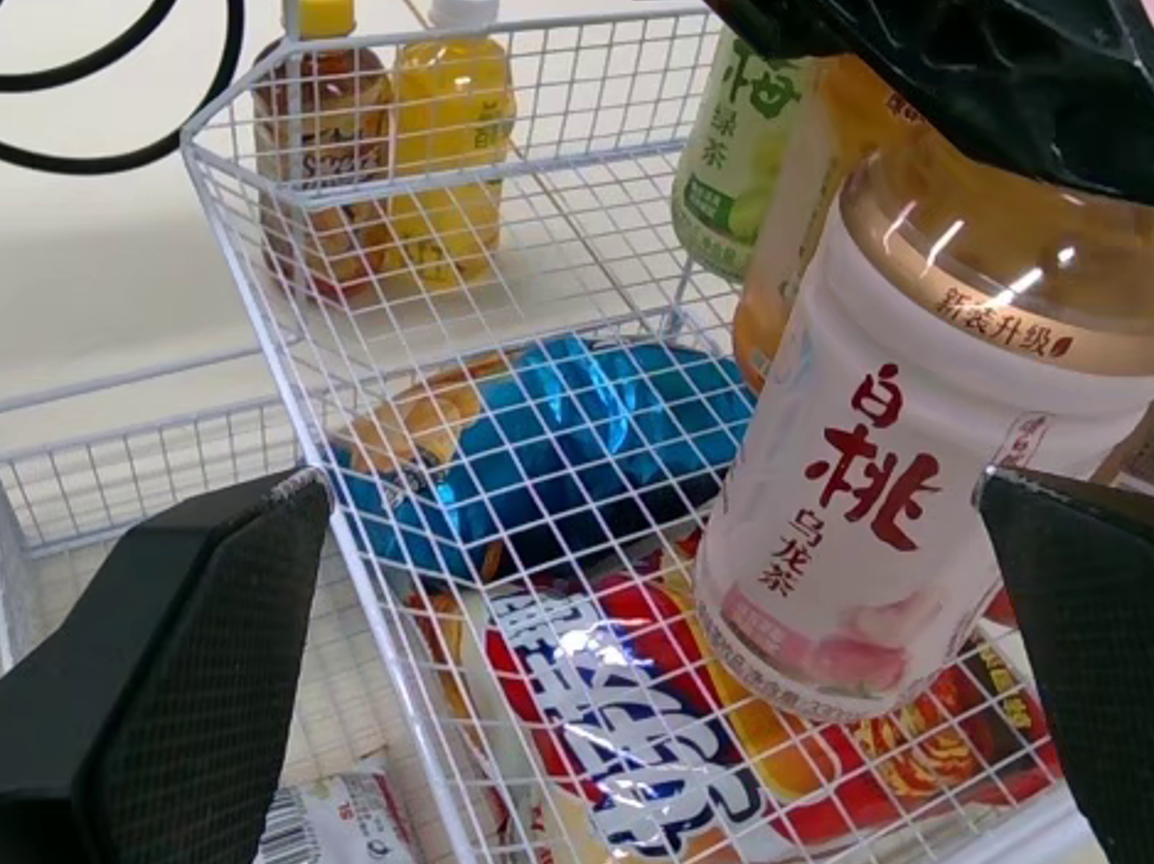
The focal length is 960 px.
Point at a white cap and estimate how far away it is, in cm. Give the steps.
Location: (466, 3)
Edges: (434, 0), (498, 0)
Span in pixels = 498 − 434 = 64 px
Real span ≈ 2.9 cm
Depth = focal length × real span ÷ span in pixels = 960 × 2.9 ÷ 64 = 43.5 cm
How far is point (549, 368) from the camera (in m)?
0.343
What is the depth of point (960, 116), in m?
0.128
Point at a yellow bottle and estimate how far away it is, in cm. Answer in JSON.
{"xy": [453, 82], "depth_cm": 44.2}
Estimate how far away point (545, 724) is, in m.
0.286
